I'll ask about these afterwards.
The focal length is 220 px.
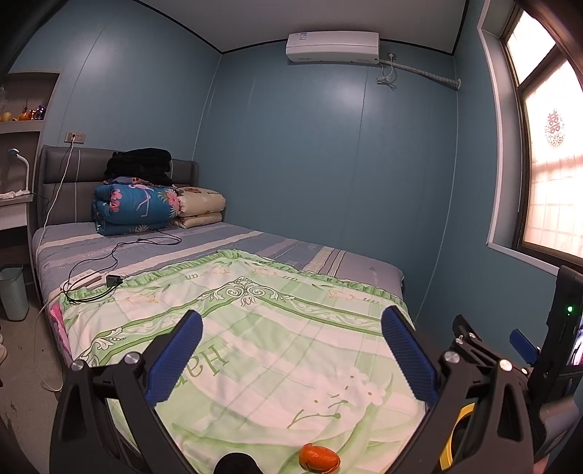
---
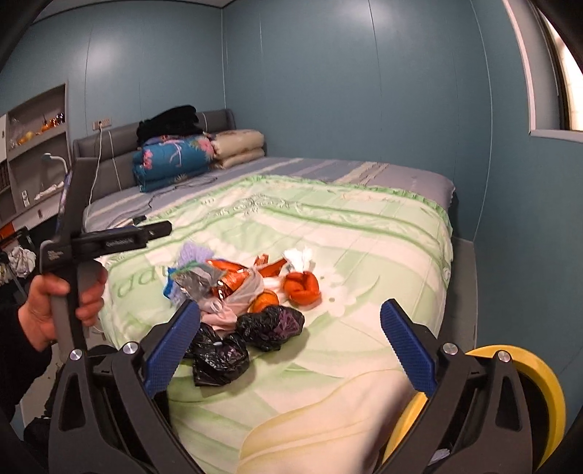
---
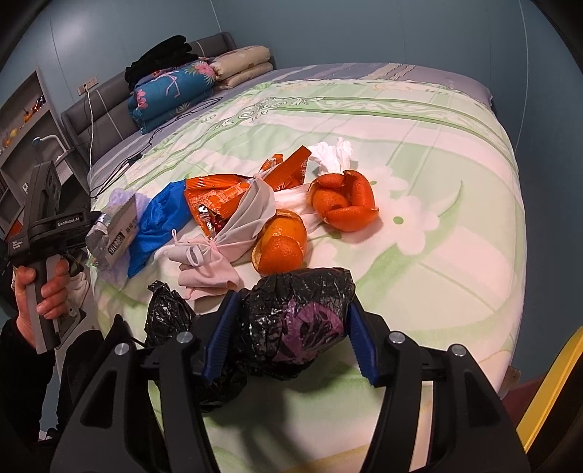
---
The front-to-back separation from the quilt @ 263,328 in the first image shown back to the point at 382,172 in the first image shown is 1.06 m.
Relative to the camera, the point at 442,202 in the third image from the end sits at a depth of 1.49 m.
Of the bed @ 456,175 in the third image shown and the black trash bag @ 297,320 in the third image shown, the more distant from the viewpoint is the bed.
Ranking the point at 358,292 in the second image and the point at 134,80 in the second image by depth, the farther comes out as the point at 134,80 in the second image.
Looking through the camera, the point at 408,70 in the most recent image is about 0.82 m away.
